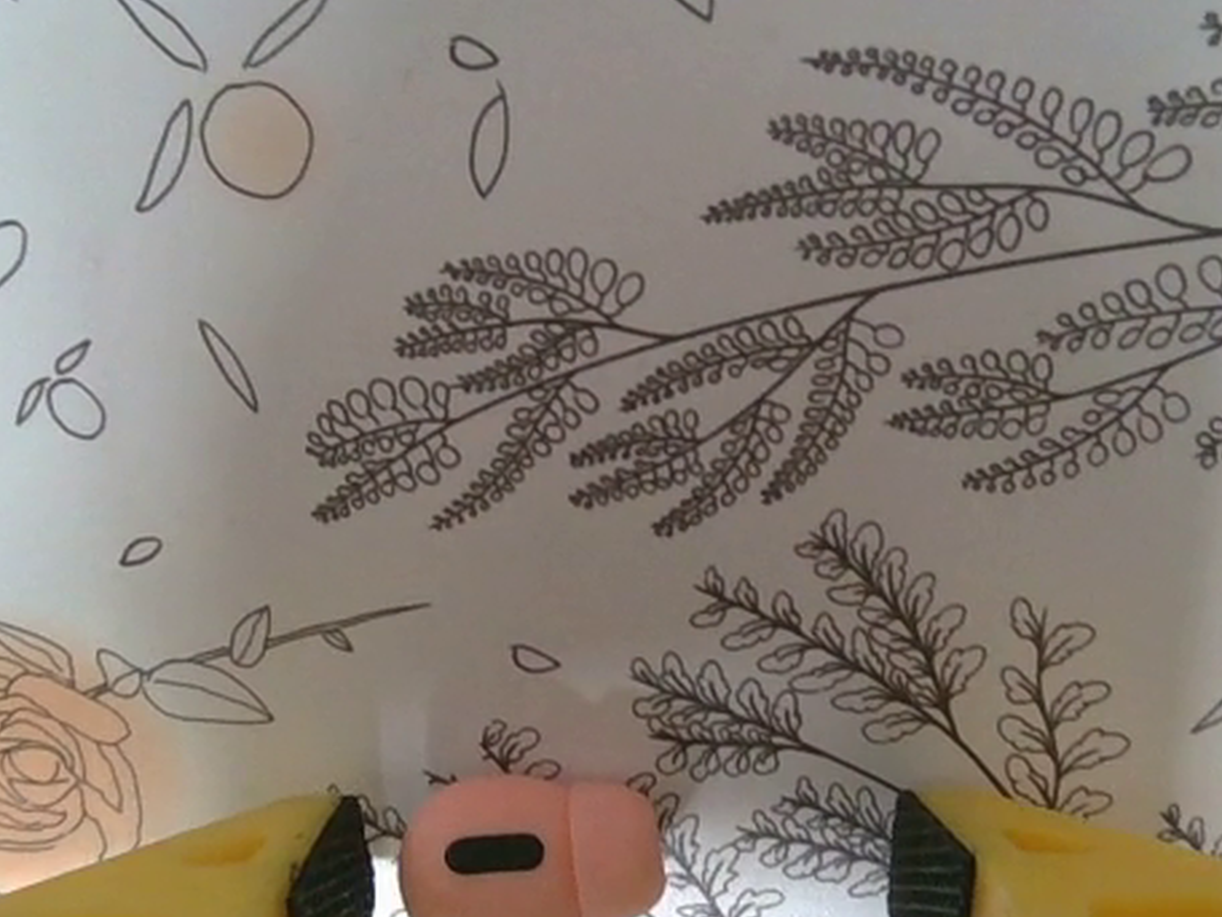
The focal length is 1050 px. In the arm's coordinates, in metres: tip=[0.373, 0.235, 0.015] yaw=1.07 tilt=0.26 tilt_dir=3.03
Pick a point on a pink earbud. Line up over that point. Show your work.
Pink earbud: pixel (518, 864)
Going straight down, the gripper lands at: (632, 840)
Error right in the image ≈ -0.008 m
Error up in the image ≈ 0.004 m
Image right, in the arm's axes = (cos(yaw), sin(yaw)) = (cos(1.07), sin(1.07)) = (0.480, 0.877)
Image up, in the arm's axes = (-sin(yaw), cos(yaw)) = (-0.877, 0.480)
Move = error right × image right + error up × image up = -0.008 × (0.480, 0.877) + 0.004 × (-0.877, 0.480) = (-0.007, -0.005) m
Target = tip + move = (0.373, 0.235) + (-0.007, -0.005) = (0.366, 0.230) m
Length of the move = √((-0.007)² + (-0.005)²) = 0.009 m
Lined up before moving (within 0.02 m)? 0.009 < 0.02, so yes
